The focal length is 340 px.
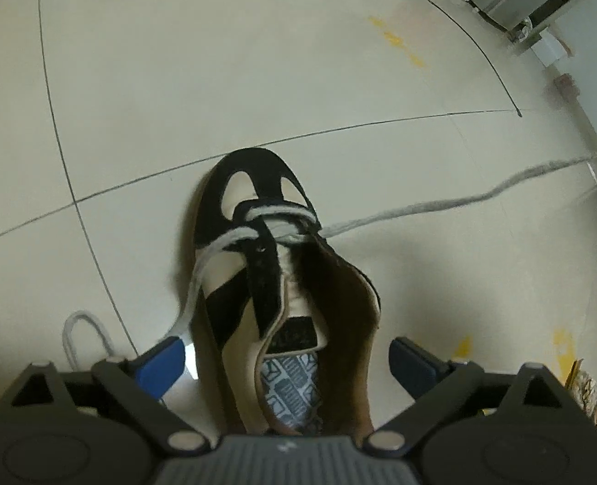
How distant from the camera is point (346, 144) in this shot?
0.39m

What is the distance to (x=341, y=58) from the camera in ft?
1.53

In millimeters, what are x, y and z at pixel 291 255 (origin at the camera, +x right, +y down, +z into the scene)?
(-5, 9, 231)

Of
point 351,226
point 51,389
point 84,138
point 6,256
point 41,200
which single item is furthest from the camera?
point 351,226

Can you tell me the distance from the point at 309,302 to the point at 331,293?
0.02 metres

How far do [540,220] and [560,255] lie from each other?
116mm

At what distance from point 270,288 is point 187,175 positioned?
14.8cm

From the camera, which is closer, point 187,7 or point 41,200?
point 41,200

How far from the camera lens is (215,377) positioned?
0.762 feet

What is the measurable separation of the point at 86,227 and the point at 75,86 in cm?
15.6

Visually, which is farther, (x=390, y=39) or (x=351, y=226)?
(x=390, y=39)

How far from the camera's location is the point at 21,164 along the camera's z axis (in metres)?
0.21

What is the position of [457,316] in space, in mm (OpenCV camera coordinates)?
(194, 88, 379)

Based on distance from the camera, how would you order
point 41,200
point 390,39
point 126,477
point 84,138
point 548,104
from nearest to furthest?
point 126,477 → point 41,200 → point 84,138 → point 390,39 → point 548,104

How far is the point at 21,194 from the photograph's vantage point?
20.7 centimetres

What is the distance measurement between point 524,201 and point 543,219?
0.339 feet

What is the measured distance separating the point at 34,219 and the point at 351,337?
0.25m

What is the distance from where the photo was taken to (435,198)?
1.441ft

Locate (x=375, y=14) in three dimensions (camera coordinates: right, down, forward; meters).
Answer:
(0.172, -0.501, 0.617)

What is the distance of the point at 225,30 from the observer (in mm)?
378

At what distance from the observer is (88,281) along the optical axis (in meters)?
0.21

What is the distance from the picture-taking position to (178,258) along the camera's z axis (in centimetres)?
25.4

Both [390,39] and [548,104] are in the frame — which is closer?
[390,39]
